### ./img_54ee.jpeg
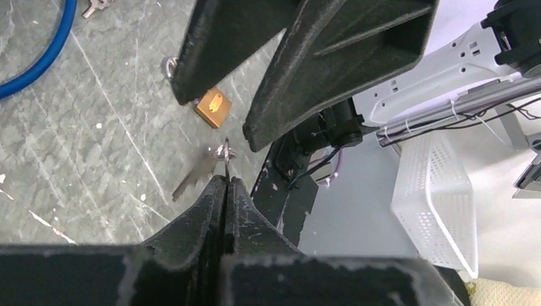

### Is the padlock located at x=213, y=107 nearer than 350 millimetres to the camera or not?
No.

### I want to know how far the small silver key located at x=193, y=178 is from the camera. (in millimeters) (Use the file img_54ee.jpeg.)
467 millimetres.

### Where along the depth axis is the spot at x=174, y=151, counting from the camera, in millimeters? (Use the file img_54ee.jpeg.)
464 millimetres.

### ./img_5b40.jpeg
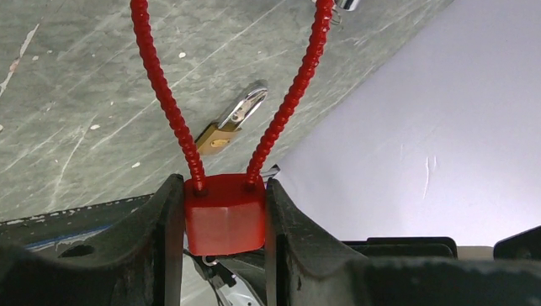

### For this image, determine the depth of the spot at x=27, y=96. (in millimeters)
224 millimetres.

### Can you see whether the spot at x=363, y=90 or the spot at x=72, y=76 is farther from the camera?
The spot at x=363, y=90.

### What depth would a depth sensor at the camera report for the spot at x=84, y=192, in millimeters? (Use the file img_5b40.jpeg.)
374 millimetres.

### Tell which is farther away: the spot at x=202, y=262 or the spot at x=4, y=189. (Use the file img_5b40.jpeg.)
The spot at x=202, y=262.

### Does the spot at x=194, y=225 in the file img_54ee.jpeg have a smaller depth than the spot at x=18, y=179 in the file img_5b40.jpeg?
Yes.

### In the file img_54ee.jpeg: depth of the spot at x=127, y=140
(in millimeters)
417 millimetres.

